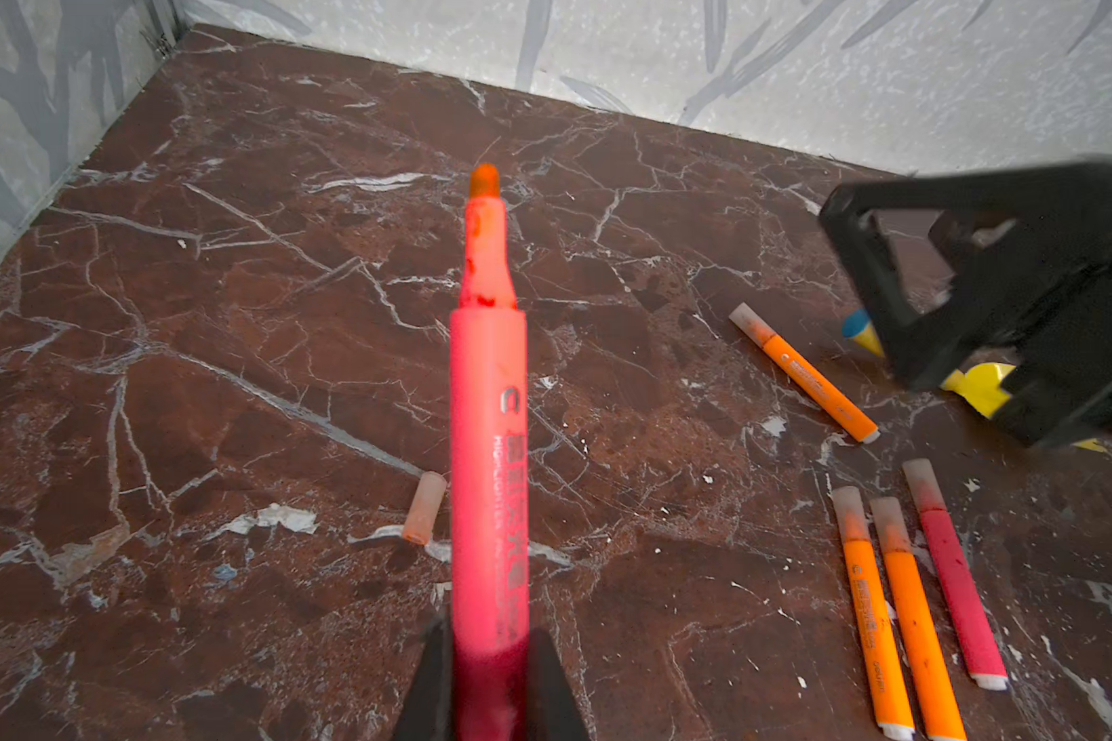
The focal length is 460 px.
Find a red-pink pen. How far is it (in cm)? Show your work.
Pixel: (489, 451)
Edges: (451, 486), (527, 485)
Apparent span = √((527 − 451)² + (486 − 485)²) = 76 px
True span ≈ 1.3 cm
Distance from the camera = focal length × true span ÷ apparent span = 460 × 1.3 ÷ 76 = 7.9 cm
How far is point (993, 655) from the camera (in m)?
0.266
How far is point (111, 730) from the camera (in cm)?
19.9
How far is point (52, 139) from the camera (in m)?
0.396
